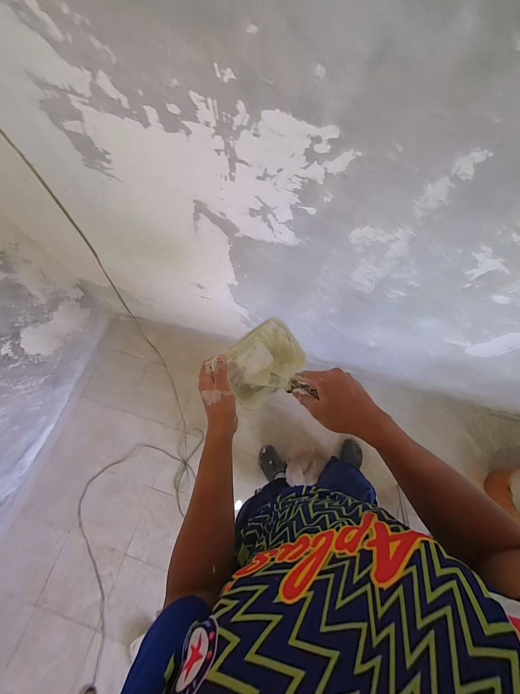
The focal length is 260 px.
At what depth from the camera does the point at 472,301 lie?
24.97 inches

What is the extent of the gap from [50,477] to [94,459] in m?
0.23

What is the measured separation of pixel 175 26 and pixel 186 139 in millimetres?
137

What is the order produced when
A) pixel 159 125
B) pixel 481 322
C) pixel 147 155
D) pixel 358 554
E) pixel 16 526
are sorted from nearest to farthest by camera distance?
pixel 358 554
pixel 159 125
pixel 147 155
pixel 481 322
pixel 16 526

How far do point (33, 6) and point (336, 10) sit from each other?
0.39 metres

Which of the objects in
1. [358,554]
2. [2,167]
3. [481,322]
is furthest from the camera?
[2,167]

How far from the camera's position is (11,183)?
32.67 inches

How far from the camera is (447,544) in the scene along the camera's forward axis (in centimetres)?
35.5

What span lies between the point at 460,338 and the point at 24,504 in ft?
6.54

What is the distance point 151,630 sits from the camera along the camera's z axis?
32.4 cm

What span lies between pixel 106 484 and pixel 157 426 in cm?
37.9

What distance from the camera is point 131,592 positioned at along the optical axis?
1.21 m

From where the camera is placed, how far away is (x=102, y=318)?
144.5cm

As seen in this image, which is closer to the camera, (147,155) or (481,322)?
(147,155)

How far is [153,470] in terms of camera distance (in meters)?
1.35

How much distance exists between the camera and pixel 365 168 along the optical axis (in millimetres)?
417

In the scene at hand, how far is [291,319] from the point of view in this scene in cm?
101.9

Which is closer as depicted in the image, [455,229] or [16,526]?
[455,229]

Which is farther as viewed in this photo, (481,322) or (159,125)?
(481,322)

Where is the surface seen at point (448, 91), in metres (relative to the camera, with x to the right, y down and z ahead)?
(0.223, -0.302, 0.311)

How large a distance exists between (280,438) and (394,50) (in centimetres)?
139.9

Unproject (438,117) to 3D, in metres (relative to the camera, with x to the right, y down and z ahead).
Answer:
(0.227, -0.292, 0.334)

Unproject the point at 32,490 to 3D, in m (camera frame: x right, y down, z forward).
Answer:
(-1.122, 0.706, 1.297)
